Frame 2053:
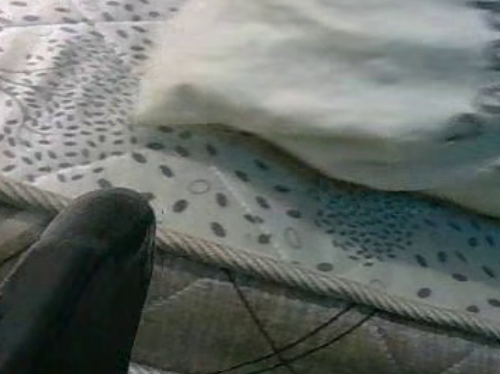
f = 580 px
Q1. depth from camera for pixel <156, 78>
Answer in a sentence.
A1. It's 28.5 cm away.

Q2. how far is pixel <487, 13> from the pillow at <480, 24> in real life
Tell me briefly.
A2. Roughly 0.8 cm in a straight line.

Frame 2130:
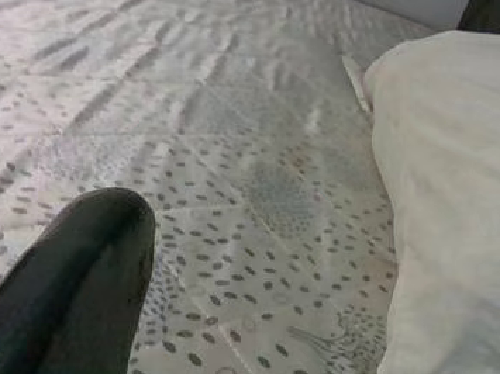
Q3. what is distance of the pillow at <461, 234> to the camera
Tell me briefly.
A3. 31.7 cm or so.

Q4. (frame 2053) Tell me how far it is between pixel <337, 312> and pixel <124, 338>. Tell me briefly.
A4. 19.3 cm or so.

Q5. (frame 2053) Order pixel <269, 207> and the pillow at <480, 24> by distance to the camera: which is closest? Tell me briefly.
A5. The pillow at <480, 24>, it seems.

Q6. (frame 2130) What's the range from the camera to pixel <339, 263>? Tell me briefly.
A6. Looks like 42.4 cm.

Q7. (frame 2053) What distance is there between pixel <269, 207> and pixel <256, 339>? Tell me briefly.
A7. approx 6.4 cm

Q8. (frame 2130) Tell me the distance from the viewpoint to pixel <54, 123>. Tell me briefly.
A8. Looks like 45.0 cm.

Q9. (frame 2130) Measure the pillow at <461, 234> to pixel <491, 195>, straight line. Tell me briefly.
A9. approx 3.1 cm

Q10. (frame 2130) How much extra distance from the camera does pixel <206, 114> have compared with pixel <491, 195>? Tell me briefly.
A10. Estimated 23.5 cm.

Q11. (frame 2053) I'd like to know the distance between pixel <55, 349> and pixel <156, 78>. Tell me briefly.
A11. Around 23.3 cm, point to point.

